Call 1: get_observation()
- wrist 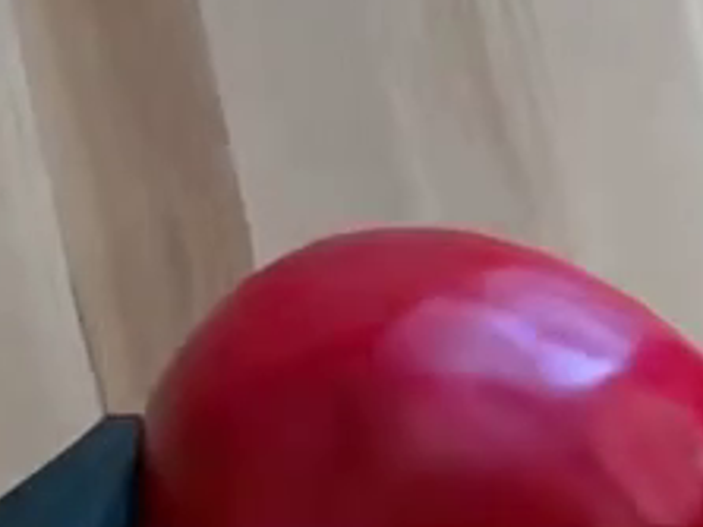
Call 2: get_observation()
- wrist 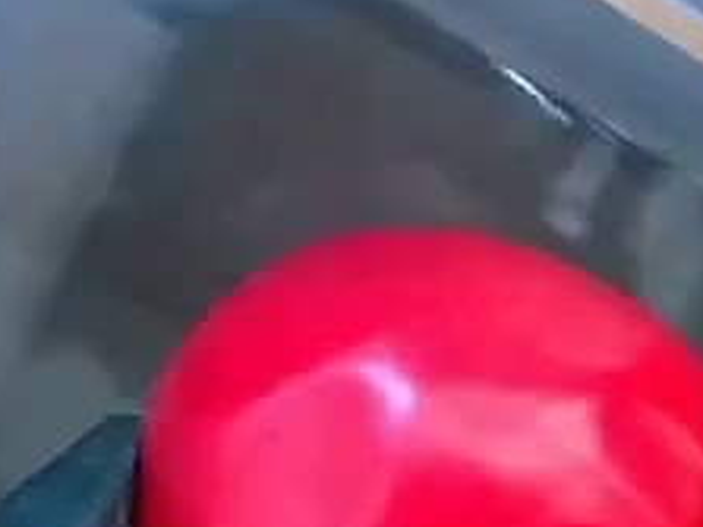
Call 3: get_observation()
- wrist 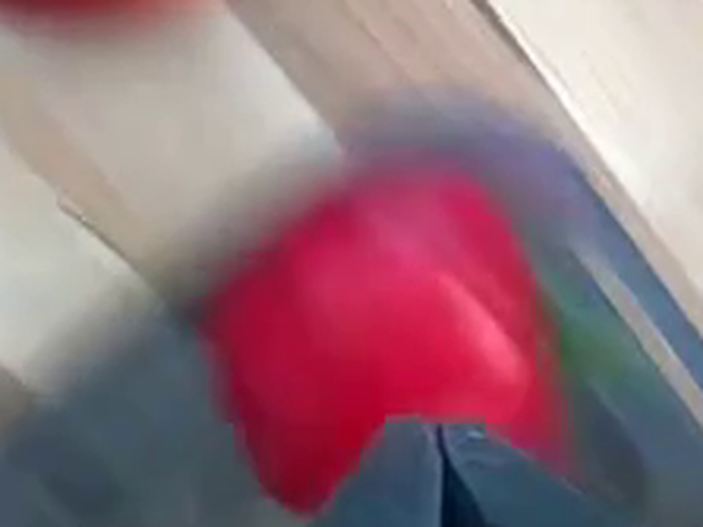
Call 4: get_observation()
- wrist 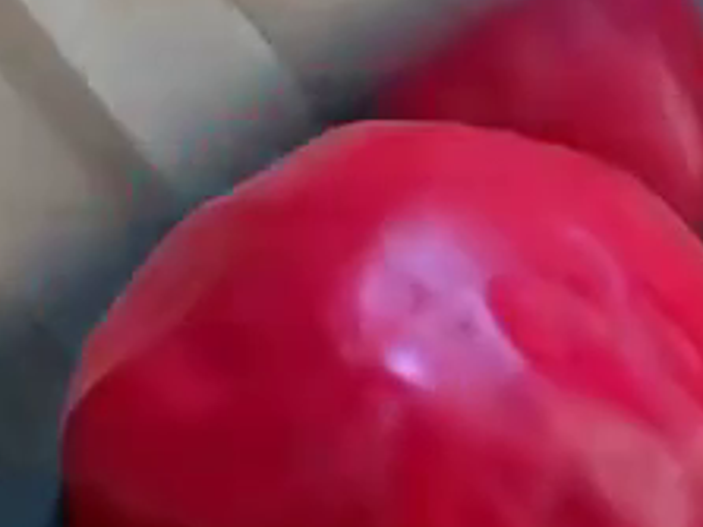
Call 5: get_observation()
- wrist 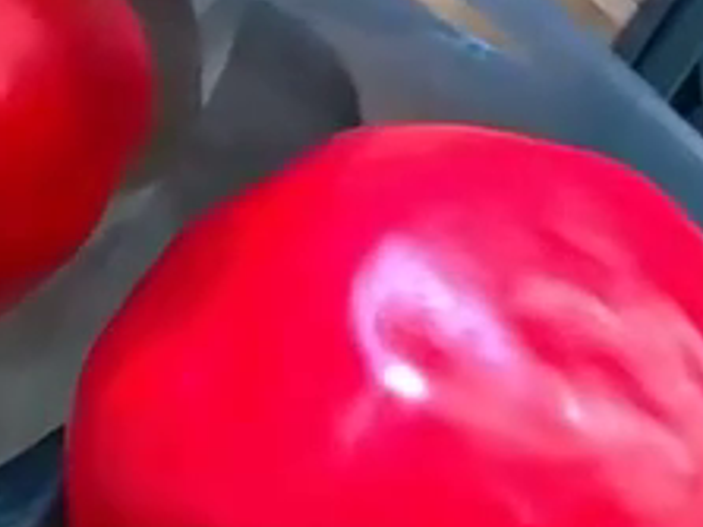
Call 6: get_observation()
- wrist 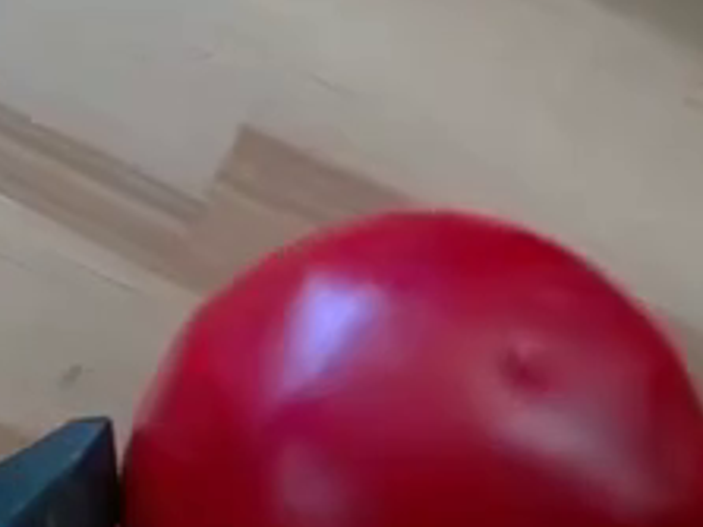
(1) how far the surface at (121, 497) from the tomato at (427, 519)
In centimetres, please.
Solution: about 3.3 cm
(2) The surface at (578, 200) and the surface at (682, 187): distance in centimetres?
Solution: about 1.7 cm
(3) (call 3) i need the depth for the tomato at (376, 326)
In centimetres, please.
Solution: about 16.8 cm
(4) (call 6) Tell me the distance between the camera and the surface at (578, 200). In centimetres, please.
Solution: about 15.8 cm
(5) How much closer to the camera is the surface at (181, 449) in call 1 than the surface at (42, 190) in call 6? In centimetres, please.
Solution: 6.3 cm
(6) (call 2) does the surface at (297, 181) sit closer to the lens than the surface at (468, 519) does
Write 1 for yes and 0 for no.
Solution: 0
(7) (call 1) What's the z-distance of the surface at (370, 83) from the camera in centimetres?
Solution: about 26.1 cm
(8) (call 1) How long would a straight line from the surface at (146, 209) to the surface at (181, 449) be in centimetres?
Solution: about 16.6 cm
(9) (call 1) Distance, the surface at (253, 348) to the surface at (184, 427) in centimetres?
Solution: about 0.9 cm
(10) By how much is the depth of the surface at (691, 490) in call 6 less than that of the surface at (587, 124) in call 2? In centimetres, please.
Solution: 5.6 cm
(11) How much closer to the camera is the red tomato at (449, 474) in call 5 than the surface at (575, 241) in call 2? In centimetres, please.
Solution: 8.0 cm
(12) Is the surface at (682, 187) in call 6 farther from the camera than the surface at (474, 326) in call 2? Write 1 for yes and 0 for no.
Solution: 1
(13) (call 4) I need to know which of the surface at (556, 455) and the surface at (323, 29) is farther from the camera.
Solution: the surface at (323, 29)
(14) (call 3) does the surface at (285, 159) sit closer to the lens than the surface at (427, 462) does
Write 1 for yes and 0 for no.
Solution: 0
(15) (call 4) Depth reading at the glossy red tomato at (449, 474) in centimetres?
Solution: about 6.8 cm
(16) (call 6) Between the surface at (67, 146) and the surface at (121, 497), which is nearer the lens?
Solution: the surface at (121, 497)
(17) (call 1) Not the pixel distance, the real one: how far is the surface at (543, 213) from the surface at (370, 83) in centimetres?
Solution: about 5.7 cm
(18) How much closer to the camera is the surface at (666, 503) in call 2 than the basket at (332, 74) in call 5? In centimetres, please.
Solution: 8.7 cm
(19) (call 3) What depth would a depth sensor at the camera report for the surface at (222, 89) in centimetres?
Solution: about 21.8 cm
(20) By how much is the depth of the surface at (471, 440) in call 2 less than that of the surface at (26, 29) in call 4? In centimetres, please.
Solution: 13.2 cm
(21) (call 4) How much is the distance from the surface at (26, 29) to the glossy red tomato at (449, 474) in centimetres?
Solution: about 17.1 cm
